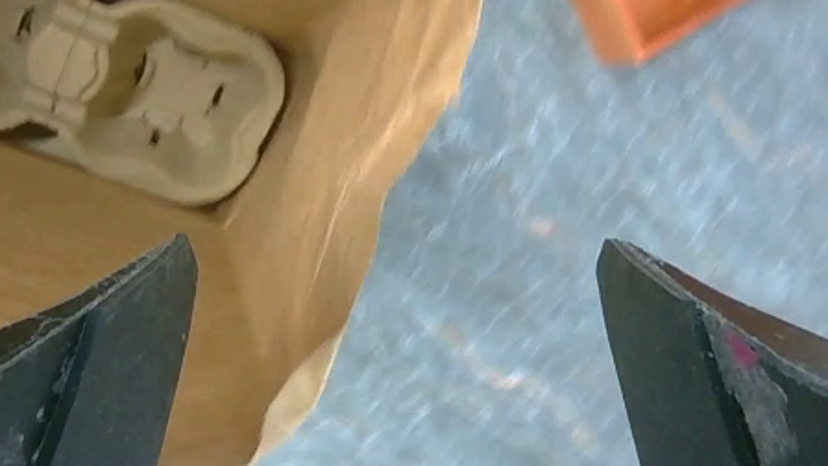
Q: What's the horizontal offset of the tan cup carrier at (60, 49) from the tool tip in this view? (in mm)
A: Roughly 171 millimeters to the left.
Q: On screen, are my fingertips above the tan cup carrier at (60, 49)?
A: No.
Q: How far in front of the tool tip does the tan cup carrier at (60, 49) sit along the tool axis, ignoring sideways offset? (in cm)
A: 19.8 centimeters along the approach axis.
